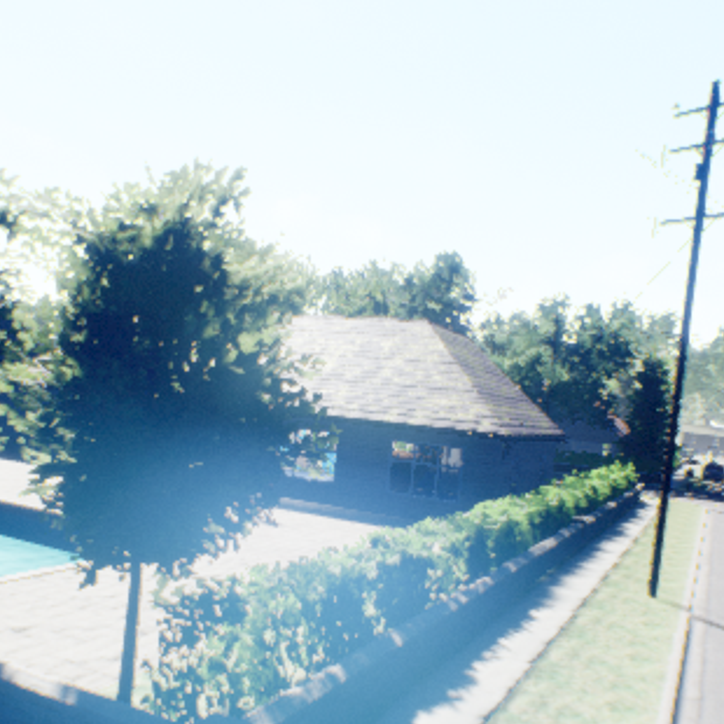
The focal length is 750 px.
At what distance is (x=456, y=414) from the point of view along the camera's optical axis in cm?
2691

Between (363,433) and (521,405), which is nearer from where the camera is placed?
(363,433)

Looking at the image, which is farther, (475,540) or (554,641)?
(475,540)

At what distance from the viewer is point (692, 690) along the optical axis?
11.7m

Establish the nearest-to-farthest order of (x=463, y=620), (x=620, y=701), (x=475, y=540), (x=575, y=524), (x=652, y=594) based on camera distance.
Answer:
(x=620, y=701), (x=463, y=620), (x=475, y=540), (x=652, y=594), (x=575, y=524)

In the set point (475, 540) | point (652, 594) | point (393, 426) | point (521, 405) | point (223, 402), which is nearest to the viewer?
point (223, 402)

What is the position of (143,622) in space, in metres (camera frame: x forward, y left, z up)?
(12.07, 3.70, -4.44)

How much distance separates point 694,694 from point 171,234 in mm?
10383

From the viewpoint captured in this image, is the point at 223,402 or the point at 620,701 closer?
the point at 223,402

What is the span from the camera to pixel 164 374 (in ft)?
27.9

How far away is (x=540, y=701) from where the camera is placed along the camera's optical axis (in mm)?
10156

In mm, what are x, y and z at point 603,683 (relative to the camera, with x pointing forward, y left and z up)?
(11213, -3735, -5011)

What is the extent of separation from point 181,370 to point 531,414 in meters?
26.8

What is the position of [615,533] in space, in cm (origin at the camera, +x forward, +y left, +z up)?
(2787, -948, -658)

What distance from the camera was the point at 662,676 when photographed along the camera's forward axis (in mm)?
11846

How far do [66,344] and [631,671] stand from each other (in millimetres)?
10072

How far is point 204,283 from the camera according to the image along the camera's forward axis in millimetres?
8839

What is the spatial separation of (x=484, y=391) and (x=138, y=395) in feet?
72.7

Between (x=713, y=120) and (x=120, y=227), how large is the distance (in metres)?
15.1

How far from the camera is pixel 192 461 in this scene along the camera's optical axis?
8215 millimetres

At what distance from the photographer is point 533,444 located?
101ft

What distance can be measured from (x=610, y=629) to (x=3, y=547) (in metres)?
17.5

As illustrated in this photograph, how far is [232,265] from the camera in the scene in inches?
359
